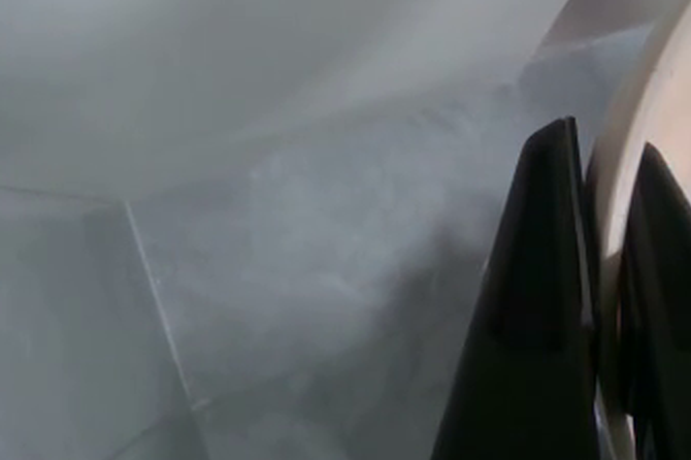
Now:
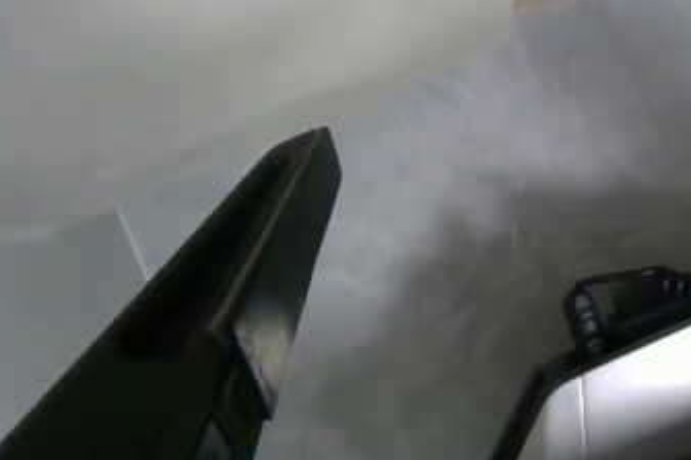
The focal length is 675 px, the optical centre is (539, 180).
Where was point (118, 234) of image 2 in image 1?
[127, 228]
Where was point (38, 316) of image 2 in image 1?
[65, 294]
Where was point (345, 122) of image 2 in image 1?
[353, 141]
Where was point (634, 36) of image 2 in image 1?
[614, 87]
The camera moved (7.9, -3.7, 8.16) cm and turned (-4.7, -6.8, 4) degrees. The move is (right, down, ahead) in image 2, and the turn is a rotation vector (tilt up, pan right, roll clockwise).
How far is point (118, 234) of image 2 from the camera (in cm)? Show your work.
Same point in image 1: (127, 228)
Lens distortion: small
Without the rotation = (127, 228) rotated by (4.7, 6.8, -4) degrees = (233, 195)
Parallax in x = 233 − 118 = 115 px
Pixels from centre = 233 − 539 = -306 px
Depth = (focal length × move right − pixels from centre × move ahead) / parallax = (675 × 7.9 − (-306) × 8.16) / 115 = (5332.5 − (-2496.96)) / 115 = 7829.46 / 115 = 68.1 cm
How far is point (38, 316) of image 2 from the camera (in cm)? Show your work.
Same point in image 1: (65, 294)
Lens distortion: too large to triangulate
Depth by eye ≈ 54.7 cm
